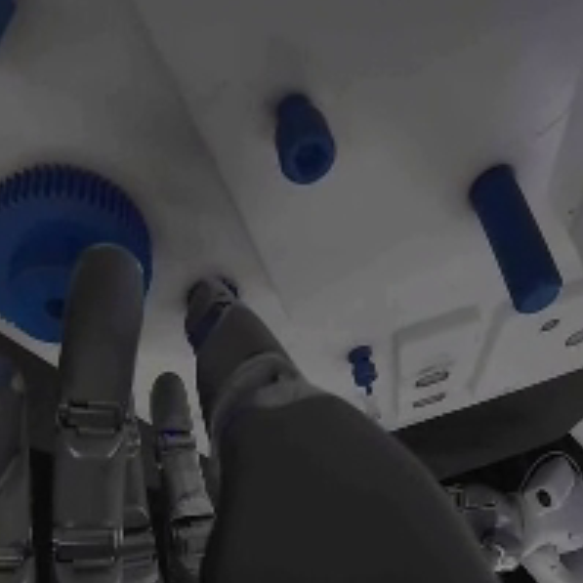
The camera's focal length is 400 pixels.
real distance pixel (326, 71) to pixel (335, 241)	5.4 cm
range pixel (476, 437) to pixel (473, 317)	29.4 cm
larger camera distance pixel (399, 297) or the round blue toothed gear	Pixel (399, 297)
